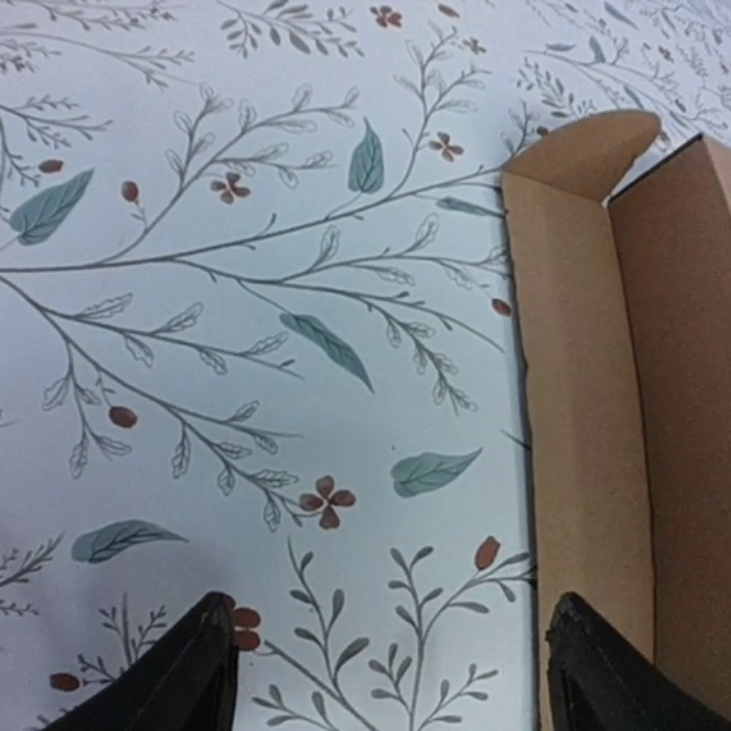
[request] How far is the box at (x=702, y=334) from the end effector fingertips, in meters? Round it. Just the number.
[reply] 0.14
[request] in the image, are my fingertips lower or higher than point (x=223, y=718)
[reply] higher
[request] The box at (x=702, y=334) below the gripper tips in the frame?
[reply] no
